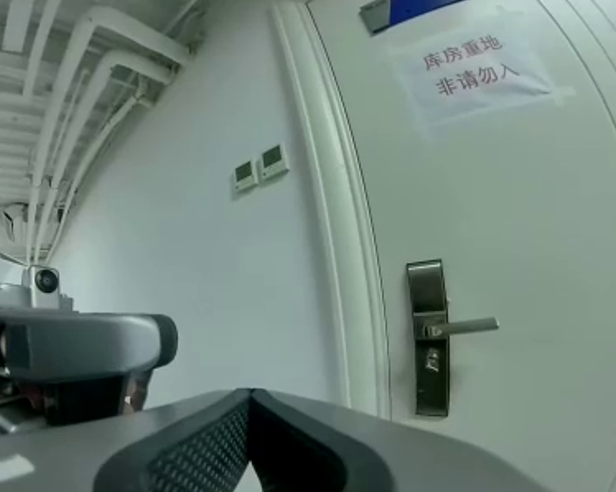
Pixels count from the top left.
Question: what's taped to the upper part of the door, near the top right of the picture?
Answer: a paper sign with chinese writing

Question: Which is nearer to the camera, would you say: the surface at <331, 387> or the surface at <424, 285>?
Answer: The surface at <424, 285>.

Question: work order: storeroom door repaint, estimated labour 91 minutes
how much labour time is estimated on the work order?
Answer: 91 minutes

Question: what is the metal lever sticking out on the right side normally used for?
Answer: opening the door

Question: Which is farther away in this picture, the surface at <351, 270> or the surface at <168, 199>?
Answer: The surface at <168, 199>.

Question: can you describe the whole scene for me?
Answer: it's a tilted, wide-angle indoor view of a closed pale door with a metal handle and a paper notice on it. to the left is a plain white wall with two small panels with dark screens, and white pipes run along the ceiling. dark gripper parts show along the bottom, with more grey and black equipment at the lower left.

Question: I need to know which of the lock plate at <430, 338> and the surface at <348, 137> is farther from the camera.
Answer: The surface at <348, 137>.

